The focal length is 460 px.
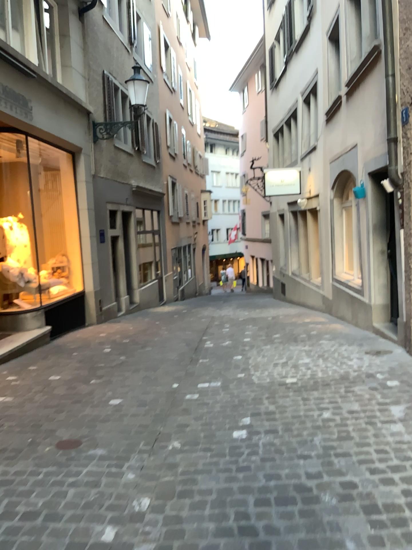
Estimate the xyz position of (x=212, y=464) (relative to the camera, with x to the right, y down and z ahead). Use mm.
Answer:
(44, 1171, 2750)

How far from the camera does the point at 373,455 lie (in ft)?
8.91

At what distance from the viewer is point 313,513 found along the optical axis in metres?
2.19

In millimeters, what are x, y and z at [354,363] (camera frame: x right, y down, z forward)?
(1504, 949, 4621)

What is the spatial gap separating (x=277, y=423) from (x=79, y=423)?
4.87 ft

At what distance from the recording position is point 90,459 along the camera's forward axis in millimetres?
2871

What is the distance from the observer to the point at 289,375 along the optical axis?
443 cm

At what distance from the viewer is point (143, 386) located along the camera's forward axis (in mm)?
4414

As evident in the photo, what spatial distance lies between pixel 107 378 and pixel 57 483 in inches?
84.6

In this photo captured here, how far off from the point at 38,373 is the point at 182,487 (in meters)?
2.92

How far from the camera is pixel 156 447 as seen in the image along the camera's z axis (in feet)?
9.98

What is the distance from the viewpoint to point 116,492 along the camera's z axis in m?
2.49

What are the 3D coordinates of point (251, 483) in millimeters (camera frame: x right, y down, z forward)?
(251, 1167, 2494)

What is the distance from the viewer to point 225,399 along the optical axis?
3924 millimetres

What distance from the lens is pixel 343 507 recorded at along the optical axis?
2.23 meters
